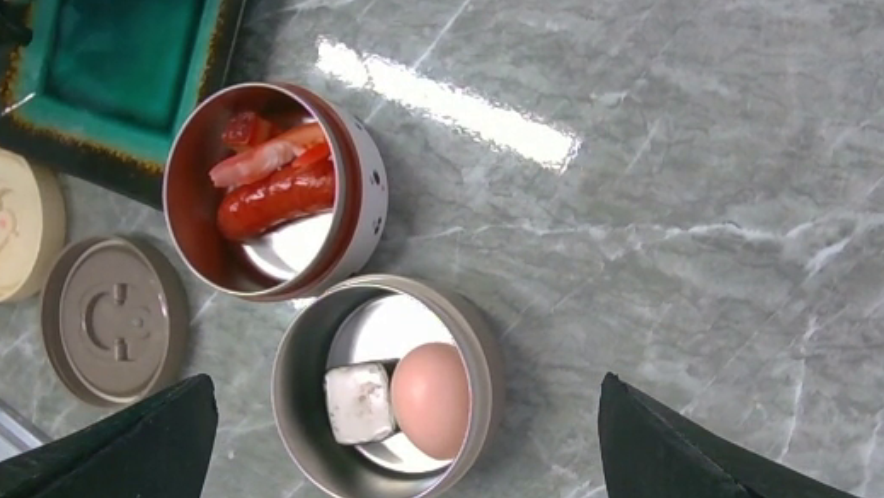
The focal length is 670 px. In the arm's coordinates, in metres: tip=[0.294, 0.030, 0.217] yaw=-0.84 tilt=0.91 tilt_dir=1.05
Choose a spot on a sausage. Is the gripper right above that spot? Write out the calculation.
Sausage: at (295, 193)
Spot straight below the gripper: (574, 335)
Gap right in the picture ≈ -0.142 m
Gap up in the picture ≈ 0.074 m
Picture right, in the arm's axes = (cos(yaw), sin(yaw)) = (cos(-0.84), sin(-0.84)) = (0.667, -0.745)
Picture up, in the arm's axes = (-sin(yaw), cos(yaw)) = (0.745, 0.667)
Move = gap right × picture right + gap up × picture up = -0.142 × (0.667, -0.745) + 0.074 × (0.745, 0.667) = (-0.040, 0.155) m
Target = tip + move = (0.294, 0.030) + (-0.040, 0.155) = (0.254, 0.185) m
Distance to move = √((-0.040)² + 0.155²) = 0.160 m
Lined up (within 0.02 m)? 0.160 ≥ 0.02, so no
